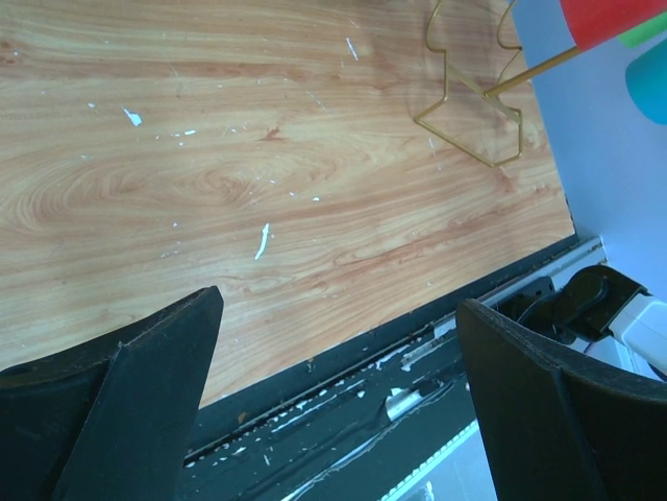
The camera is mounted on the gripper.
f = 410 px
The real-world distance between point (x=27, y=470) and point (x=351, y=235) is approximately 35.5 centimeters.
Point (x=330, y=312) sits 38.1 centimeters from the camera.
The camera's distance to point (x=232, y=129) comes out to 35.3 centimeters.
Depth-wise, of point (x=599, y=295) and point (x=537, y=445), the nearer is point (x=537, y=445).
Of point (x=477, y=238) and point (x=27, y=470), nearest the camera position is point (x=27, y=470).
In this image, the depth of point (x=351, y=235) is roughly 40.9 centimeters.
The distance separating point (x=330, y=312) and point (x=477, y=238) is roughly 24.5 centimeters.
